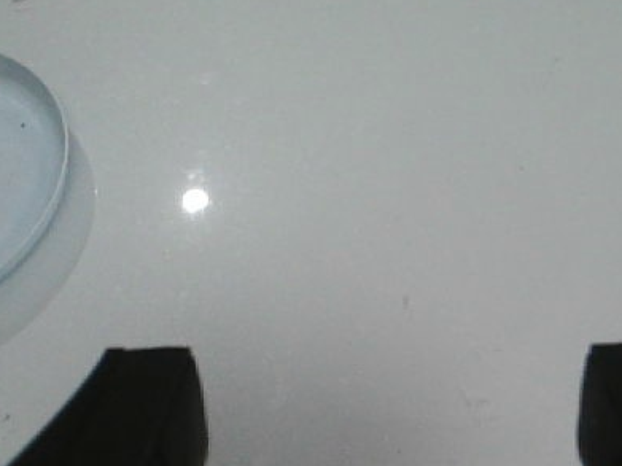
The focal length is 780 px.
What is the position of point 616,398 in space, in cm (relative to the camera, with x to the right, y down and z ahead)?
(3.8, 2.1, 9.6)

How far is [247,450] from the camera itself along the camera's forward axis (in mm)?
375

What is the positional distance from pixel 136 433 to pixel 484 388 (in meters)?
0.306

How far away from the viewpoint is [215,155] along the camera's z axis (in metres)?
0.454

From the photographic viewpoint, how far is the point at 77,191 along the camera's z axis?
1.477ft

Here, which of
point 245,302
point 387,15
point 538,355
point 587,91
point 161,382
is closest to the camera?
point 161,382

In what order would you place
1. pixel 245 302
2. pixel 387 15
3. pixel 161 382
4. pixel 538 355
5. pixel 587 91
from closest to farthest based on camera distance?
pixel 161 382
pixel 538 355
pixel 245 302
pixel 587 91
pixel 387 15

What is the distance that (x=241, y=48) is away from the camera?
1.607ft

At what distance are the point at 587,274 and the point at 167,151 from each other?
9.56 inches

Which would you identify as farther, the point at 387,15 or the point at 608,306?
the point at 387,15

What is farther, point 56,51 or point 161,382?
point 56,51

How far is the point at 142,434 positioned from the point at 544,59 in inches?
16.80

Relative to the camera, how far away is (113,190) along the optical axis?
0.448 metres

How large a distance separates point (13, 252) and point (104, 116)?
98mm

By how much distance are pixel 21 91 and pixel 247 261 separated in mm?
183

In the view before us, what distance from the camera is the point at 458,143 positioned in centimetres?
44.4

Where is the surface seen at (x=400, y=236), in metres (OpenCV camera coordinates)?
(0.048, 0.002, 0.419)

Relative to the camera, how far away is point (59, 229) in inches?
17.33

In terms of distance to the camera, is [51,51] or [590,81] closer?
[590,81]

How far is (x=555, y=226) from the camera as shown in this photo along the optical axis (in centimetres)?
41.4

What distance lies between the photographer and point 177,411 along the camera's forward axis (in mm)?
102

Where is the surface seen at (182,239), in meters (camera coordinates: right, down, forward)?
(-0.069, 0.003, 0.430)

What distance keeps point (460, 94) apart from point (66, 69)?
24.2 cm
